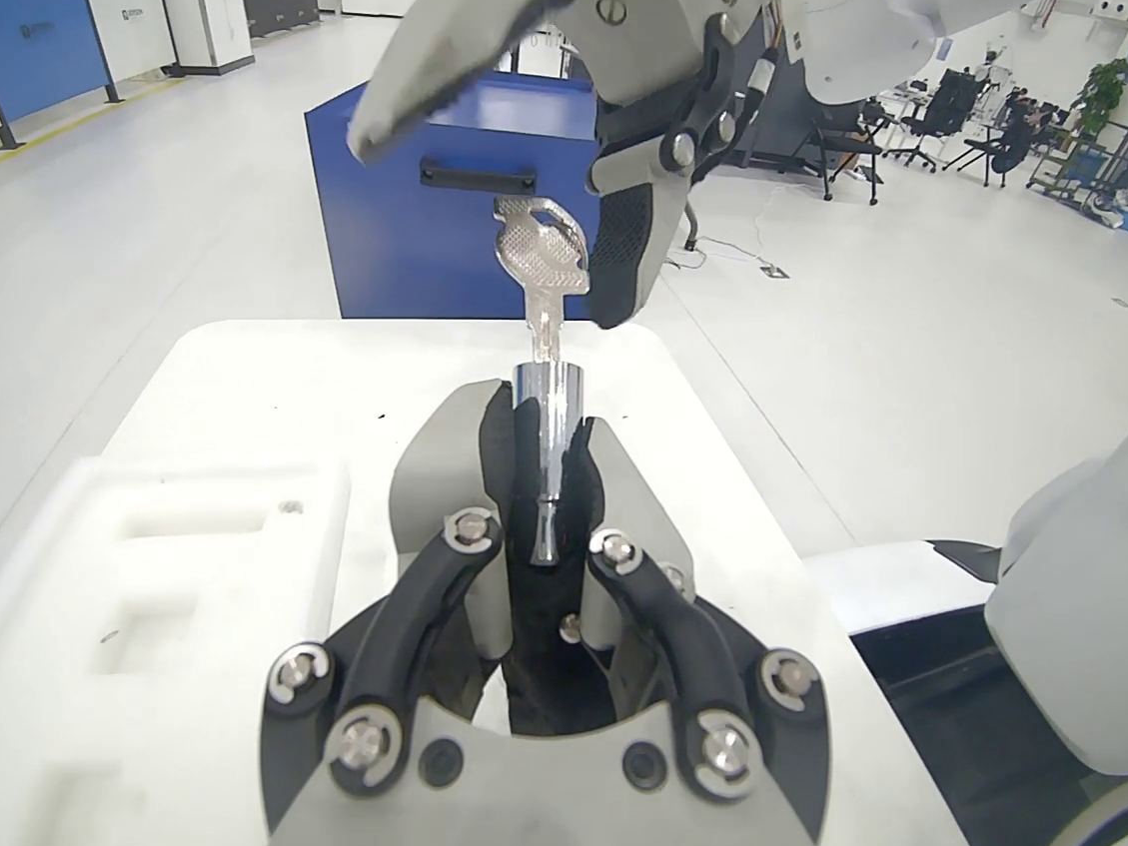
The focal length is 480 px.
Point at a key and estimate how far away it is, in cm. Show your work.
Location: (545, 256)
Edge pixels: (540, 197), (545, 360)
Size in the image = √((545 - 540)² + (360 - 197)²) = 163 px
True size ≈ 4.6 cm
Depth = focal length × true size / size in the image = 480 × 4.6 / 163 = 13.5 cm
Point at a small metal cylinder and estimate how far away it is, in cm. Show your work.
Location: (549, 388)
Edge pixels: (548, 362), (548, 565)
Size in the image = 565 - 362 = 203 px
True size ≈ 5.1 cm
Depth = focal length × true size / size in the image = 480 × 5.1 / 203 = 12.1 cm
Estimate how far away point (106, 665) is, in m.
0.257
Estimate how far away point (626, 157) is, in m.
0.154
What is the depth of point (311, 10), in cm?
568.1
